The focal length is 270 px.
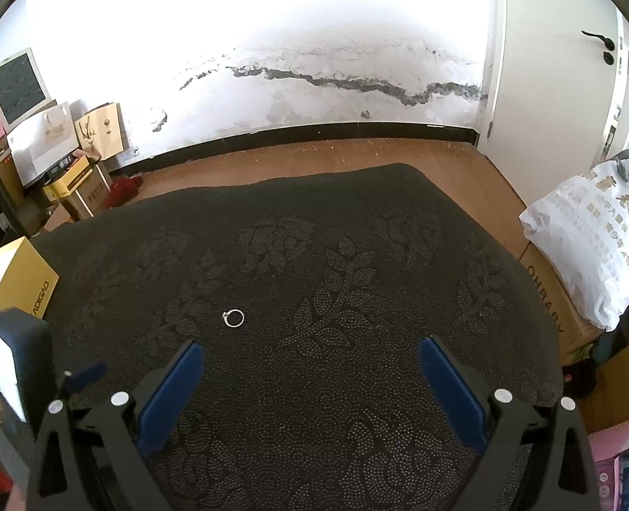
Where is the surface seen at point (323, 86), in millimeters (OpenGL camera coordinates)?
(50, 931, -1250)

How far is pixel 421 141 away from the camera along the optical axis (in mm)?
1461

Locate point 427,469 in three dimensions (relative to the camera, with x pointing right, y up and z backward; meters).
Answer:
(0.088, -0.164, -0.142)

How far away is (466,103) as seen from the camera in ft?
4.164

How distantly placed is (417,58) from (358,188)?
134.2 centimetres

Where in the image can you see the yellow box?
(8,295)

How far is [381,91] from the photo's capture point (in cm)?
126.7

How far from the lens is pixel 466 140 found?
144.6cm

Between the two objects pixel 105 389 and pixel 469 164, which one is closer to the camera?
pixel 105 389

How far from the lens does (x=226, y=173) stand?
52.52 inches

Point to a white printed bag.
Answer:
[589,251]

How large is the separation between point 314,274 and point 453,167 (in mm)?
1329

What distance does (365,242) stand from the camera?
0.994 feet

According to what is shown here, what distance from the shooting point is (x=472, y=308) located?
234 millimetres

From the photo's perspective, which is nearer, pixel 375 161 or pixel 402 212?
pixel 402 212

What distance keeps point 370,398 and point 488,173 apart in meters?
1.519

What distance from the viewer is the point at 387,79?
1.213 m

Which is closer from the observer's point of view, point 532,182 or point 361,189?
point 361,189

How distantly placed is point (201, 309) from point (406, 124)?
5.184ft
